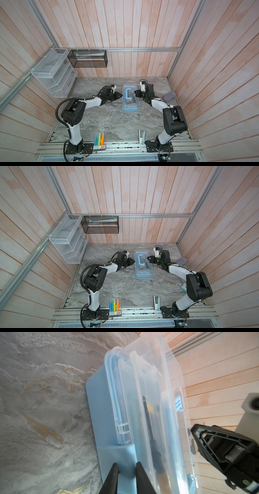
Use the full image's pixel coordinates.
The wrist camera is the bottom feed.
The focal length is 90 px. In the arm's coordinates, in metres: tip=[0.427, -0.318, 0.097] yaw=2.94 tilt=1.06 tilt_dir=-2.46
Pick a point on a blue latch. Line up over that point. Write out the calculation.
Blue latch: at (123, 454)
Going straight down, the gripper lands at: (126, 468)
Gap right in the image ≈ -0.004 m
Gap up in the image ≈ 0.014 m
Image right, in the arm's axes = (cos(yaw), sin(yaw)) = (cos(2.94), sin(2.94)) = (-0.980, 0.200)
Image up, in the arm's axes = (-sin(yaw), cos(yaw)) = (-0.200, -0.980)
Move = gap right × image right + gap up × image up = -0.004 × (-0.980, 0.200) + 0.014 × (-0.200, -0.980) = (0.001, -0.015) m
New position = tip + move = (0.427, -0.318) + (0.001, -0.015) = (0.428, -0.333) m
Distance to move = √(0.001² + (-0.015)²) = 0.015 m
Lined up already (within 0.02 m)? 0.015 < 0.02, so yes
